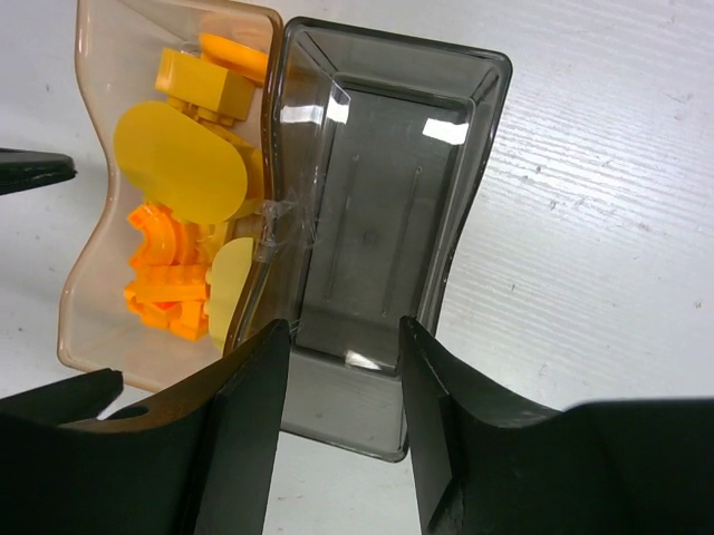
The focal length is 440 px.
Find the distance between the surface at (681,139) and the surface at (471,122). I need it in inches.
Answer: ~3.7 inches.
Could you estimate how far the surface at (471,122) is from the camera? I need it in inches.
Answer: ~8.2 inches.
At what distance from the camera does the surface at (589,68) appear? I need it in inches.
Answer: ~7.8 inches.
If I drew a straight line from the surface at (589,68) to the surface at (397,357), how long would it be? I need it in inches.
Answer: ~6.6 inches.
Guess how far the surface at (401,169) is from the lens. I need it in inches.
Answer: ~8.6 inches.
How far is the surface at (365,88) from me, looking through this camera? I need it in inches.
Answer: ~8.4 inches.
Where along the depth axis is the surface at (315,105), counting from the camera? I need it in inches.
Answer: ~7.8 inches.
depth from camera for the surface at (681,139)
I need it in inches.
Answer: ~7.8 inches.
